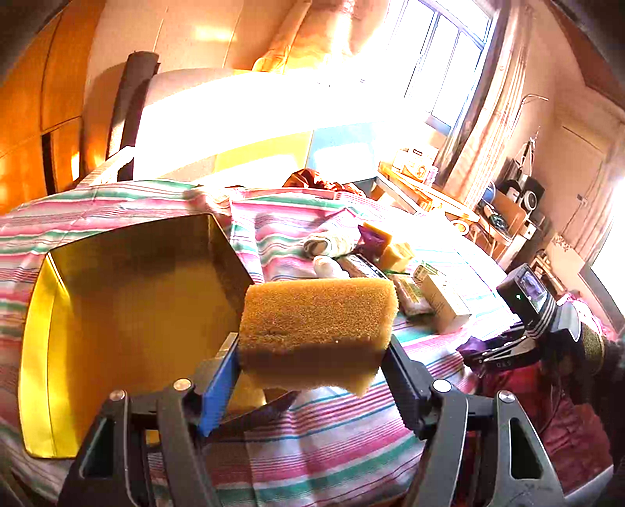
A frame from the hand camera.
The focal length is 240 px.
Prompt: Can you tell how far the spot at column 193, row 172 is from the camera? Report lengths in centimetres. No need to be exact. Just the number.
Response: 84

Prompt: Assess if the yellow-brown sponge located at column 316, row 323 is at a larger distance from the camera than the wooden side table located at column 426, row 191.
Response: no

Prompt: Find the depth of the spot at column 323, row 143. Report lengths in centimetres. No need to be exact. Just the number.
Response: 94

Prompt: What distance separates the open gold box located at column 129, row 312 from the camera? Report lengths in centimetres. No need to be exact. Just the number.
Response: 22

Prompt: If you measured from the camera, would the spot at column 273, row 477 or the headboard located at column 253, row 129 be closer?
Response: spot at column 273, row 477

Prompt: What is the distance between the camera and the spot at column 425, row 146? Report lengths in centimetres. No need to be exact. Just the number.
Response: 112

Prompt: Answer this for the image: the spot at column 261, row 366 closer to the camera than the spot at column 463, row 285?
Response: yes

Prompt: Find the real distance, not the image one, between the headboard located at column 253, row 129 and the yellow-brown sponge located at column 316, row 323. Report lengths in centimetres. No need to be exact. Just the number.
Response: 97

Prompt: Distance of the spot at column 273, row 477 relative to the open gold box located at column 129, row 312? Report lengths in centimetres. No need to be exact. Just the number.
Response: 24

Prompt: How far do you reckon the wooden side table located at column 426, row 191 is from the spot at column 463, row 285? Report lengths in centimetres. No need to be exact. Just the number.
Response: 79

